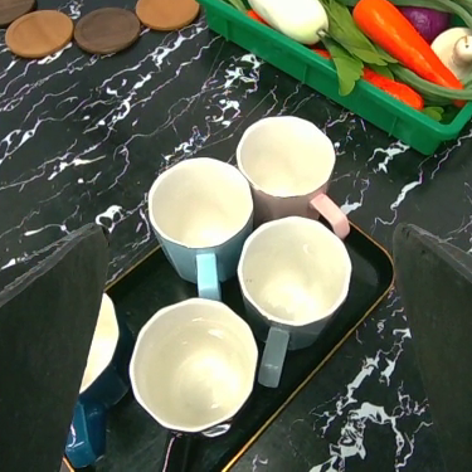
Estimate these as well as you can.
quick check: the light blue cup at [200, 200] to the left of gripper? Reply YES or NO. YES.
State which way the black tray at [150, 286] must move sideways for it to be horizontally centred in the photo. Right.
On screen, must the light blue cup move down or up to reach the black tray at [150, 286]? Down.
